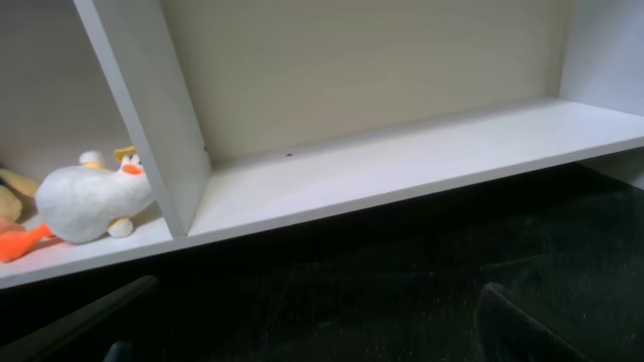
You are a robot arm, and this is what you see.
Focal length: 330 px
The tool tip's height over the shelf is 3.5in.
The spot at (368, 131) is 0.0in above the shelf.
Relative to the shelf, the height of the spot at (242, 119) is 2.1in.
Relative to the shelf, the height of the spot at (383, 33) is 5.1in.
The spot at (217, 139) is 1.3in above the shelf.
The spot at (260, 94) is 3.2in above the shelf.
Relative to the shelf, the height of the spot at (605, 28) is 3.6in.
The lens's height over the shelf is 6.3in.
